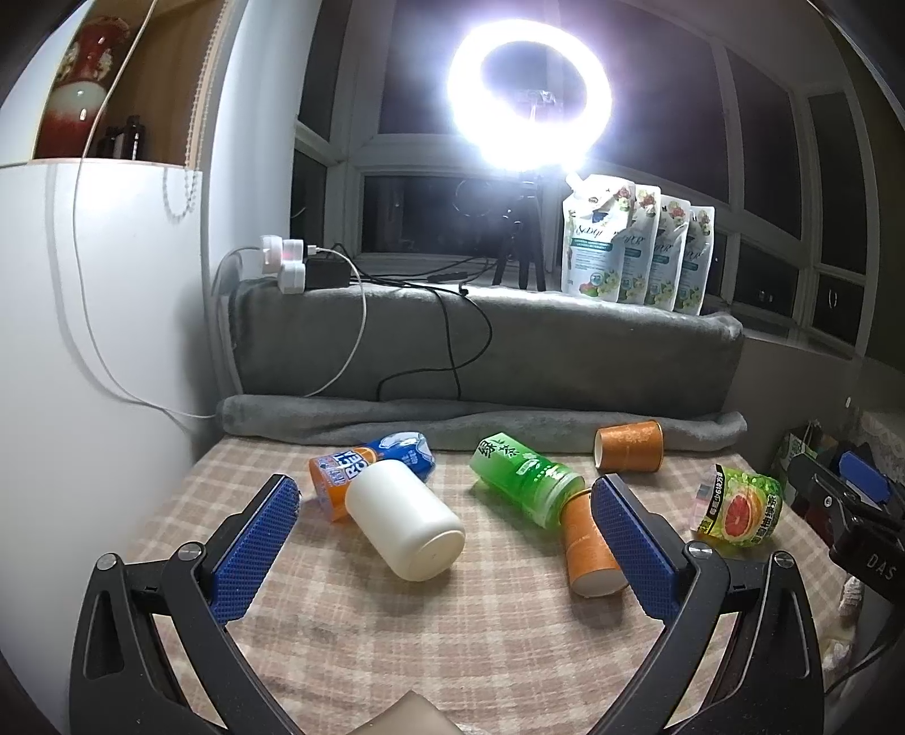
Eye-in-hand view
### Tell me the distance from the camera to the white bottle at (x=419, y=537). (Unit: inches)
9.2 in

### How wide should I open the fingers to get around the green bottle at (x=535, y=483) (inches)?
2.1 in

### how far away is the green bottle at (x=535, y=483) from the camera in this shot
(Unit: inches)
12.2 in

